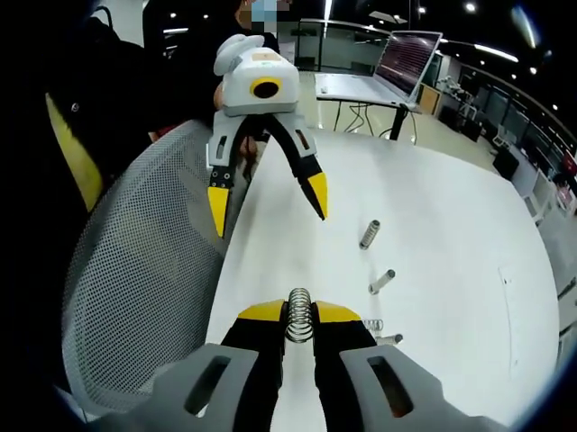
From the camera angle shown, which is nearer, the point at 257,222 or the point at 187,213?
the point at 187,213

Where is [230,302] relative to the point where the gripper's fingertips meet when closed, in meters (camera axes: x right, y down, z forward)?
(-0.091, 0.049, 0.101)

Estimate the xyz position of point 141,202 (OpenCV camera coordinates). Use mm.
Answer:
(-196, -21, 183)

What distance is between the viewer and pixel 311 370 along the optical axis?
17.3cm

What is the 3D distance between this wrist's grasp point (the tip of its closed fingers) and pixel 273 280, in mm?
130

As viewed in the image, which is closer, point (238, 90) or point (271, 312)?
point (271, 312)

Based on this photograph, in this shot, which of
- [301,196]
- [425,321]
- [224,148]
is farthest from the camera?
[301,196]

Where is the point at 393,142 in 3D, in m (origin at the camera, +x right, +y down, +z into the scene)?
(0.306, -0.242, 0.509)

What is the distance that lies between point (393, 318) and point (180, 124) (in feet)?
1.384

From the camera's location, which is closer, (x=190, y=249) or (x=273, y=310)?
(x=273, y=310)

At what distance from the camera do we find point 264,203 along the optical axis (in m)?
0.338

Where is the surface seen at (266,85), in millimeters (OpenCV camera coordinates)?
(-25, -116, 133)

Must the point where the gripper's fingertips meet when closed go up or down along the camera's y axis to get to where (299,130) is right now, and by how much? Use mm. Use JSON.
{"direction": "up", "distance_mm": 160}

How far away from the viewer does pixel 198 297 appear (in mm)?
243

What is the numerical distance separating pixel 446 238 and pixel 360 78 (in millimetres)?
596

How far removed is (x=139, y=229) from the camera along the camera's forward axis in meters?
0.177

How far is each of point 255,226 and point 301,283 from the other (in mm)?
120

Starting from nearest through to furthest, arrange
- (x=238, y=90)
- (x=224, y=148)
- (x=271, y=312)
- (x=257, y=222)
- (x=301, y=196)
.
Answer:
(x=271, y=312) → (x=238, y=90) → (x=224, y=148) → (x=257, y=222) → (x=301, y=196)

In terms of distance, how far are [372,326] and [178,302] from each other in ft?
0.855

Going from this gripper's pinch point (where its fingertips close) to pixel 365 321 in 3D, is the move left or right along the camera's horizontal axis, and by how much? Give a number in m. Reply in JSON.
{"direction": "right", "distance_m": 0.086}

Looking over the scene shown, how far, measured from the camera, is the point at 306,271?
0.258 m

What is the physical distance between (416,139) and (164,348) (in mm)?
3038

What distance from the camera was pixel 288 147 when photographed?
0.202 m

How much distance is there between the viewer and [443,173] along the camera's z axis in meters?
0.428

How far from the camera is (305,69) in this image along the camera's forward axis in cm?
439.5

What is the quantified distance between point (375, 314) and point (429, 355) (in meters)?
0.116

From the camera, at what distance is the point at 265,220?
12.39 inches
